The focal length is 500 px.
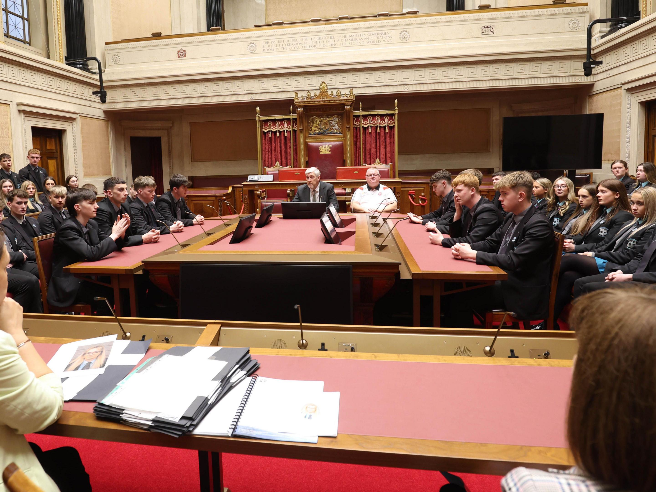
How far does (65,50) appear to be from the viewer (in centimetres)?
972

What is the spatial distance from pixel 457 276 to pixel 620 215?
227cm

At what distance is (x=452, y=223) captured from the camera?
445 centimetres

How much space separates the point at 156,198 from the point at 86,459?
383cm

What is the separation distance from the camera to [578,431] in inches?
26.0

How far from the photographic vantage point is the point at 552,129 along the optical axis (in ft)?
26.8

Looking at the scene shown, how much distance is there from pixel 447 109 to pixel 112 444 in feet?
33.5

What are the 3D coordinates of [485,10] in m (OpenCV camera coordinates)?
(2.81, -4.23, 9.09)

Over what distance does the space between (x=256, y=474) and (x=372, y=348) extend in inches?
29.0

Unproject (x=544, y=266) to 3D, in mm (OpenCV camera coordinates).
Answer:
(1282, 122, 3020)

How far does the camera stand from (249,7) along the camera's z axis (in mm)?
12677

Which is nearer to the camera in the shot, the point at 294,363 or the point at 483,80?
the point at 294,363

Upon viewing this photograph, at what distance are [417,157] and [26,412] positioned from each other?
35.8 feet

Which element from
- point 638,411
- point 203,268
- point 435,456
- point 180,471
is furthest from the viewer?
point 203,268

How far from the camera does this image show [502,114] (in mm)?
10800

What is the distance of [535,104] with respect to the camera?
10366 millimetres

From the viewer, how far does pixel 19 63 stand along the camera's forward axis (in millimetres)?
7823

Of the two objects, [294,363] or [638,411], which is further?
[294,363]

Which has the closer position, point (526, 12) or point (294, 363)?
point (294, 363)

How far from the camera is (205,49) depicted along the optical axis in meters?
9.77

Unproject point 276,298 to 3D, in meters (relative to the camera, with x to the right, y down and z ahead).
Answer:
(-0.25, 0.26, 2.42)

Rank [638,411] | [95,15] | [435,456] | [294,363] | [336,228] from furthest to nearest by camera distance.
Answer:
1. [95,15]
2. [336,228]
3. [294,363]
4. [435,456]
5. [638,411]

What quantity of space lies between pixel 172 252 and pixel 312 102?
7.05 m
